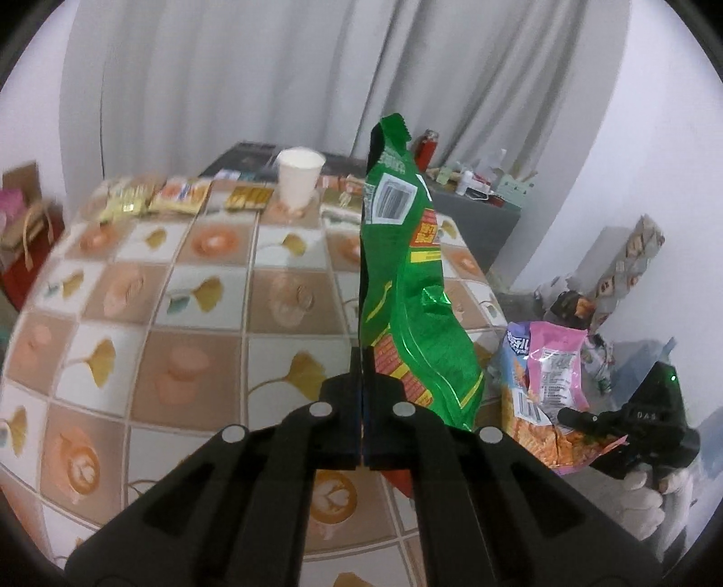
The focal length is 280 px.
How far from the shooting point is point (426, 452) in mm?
61

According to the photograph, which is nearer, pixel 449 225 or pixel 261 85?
pixel 449 225

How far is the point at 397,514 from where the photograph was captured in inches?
5.98

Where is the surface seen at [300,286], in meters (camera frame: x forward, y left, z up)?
(0.307, 0.072, 0.002)

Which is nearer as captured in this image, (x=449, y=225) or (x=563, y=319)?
(x=449, y=225)

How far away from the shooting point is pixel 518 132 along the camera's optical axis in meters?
1.153

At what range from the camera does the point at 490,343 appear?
31.9cm

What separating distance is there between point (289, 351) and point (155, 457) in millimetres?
154

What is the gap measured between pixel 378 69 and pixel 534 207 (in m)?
0.995

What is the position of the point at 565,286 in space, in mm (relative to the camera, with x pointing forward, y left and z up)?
(1306, -1176, 11)

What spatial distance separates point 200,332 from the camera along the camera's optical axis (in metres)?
0.223

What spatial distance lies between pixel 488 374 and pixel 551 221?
3.959ft

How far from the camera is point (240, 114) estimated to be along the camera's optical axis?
817mm

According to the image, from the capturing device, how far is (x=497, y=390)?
0.858ft

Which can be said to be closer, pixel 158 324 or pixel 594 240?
pixel 158 324

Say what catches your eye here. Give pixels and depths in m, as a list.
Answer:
- white paper cup (300, 178): 0.382 m

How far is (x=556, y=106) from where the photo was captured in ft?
3.091

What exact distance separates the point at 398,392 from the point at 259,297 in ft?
0.730
